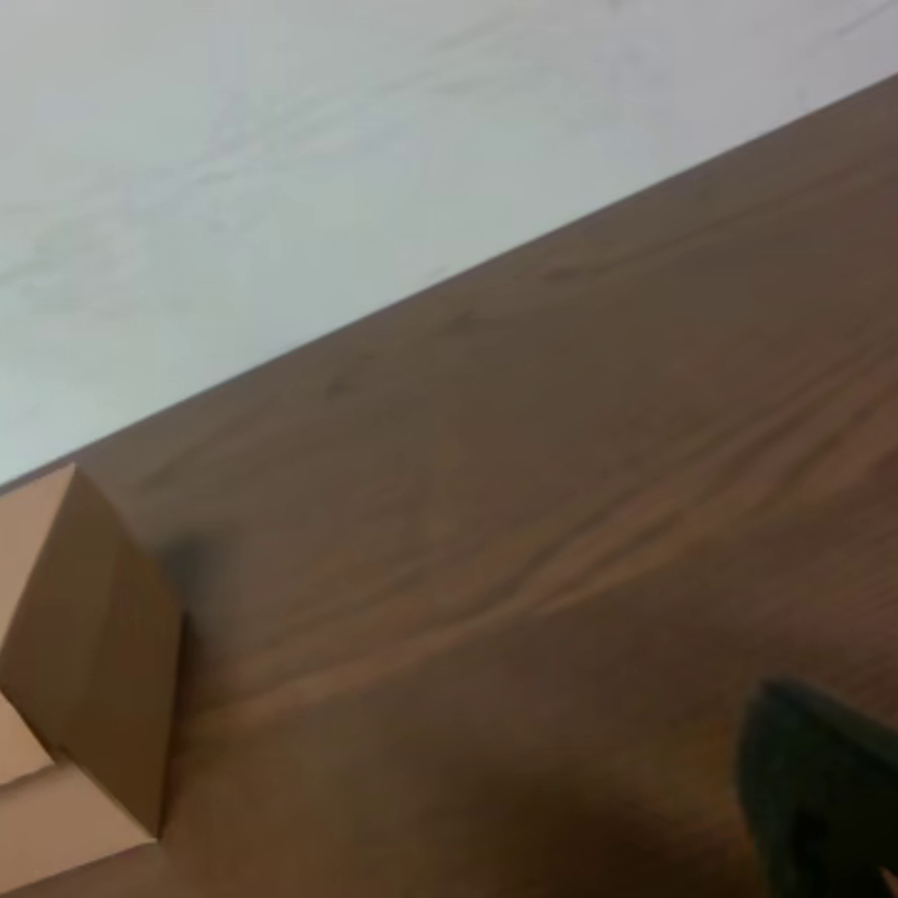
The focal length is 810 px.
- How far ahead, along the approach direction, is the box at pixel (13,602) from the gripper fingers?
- ~0.164 m
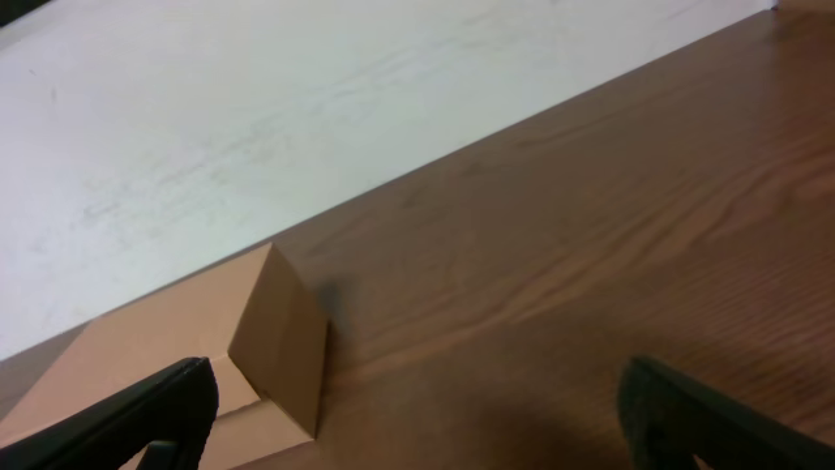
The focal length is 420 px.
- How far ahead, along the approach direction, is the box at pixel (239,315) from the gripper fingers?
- ~0.164 m
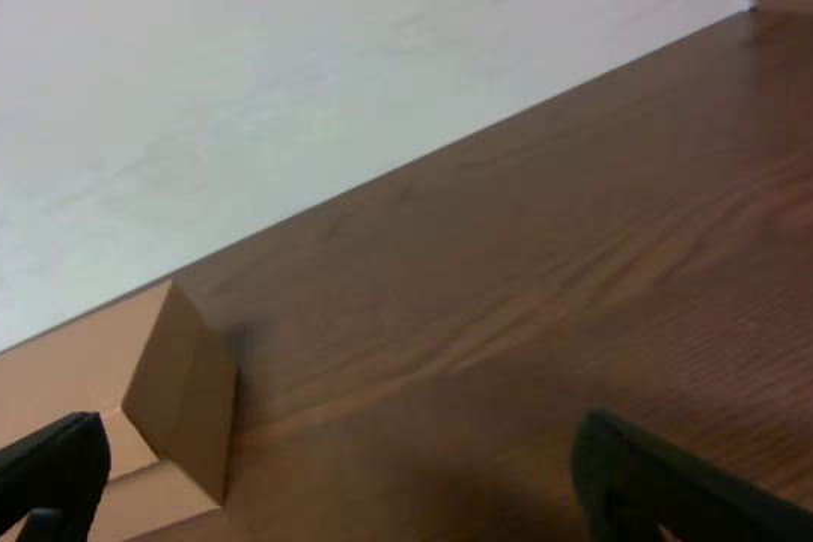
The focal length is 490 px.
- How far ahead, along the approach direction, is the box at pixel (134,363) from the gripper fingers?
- ~0.164 m
